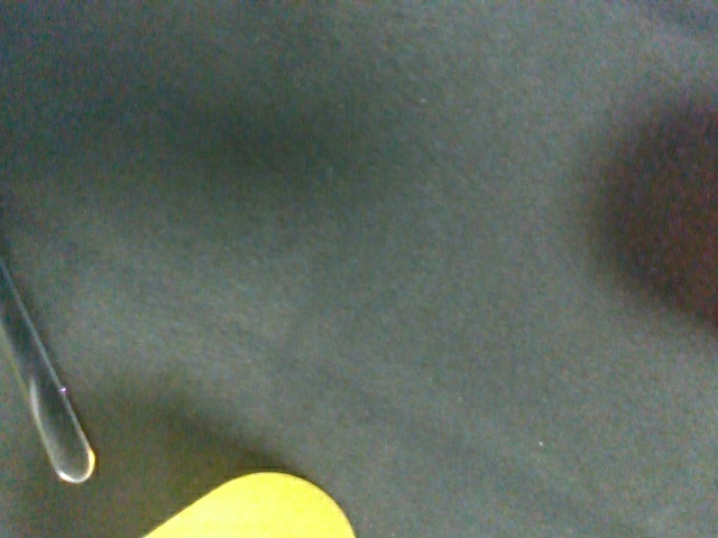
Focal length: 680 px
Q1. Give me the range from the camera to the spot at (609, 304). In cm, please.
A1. About 21.8 cm.

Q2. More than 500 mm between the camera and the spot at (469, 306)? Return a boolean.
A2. False

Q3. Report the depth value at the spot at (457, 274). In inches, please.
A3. About 8.7 in.

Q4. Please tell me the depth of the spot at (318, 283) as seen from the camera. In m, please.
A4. About 0.221 m.

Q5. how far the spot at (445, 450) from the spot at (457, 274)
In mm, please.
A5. About 57 mm.

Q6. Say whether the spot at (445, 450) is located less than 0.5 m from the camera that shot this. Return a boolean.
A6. True

